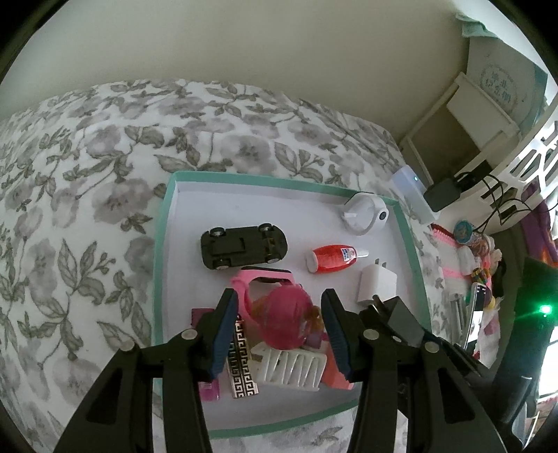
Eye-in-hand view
Question: How much is the distance from the spot at pixel <278, 149> to the spot at pixel <246, 240>? Report lengths in millimeters.
Answer: 147 mm

Question: The spot at pixel <244, 132> is how far from the spot at pixel <173, 225>? Report lengths in millimeters.
Answer: 166 mm

Question: What is the distance between the camera and the spot at pixel <244, 132>? Report lengths in millimeters.
Answer: 268 mm

Question: how far away is the spot at pixel <173, 225> from the camera in this shot
Report lengths in millimeters.
Answer: 186 mm

Question: Please report how much more distance separates the camera from the spot at pixel <351, 228> than from the spot at pixel <246, 240>. Report lengths in millimeters.
Answer: 66 mm

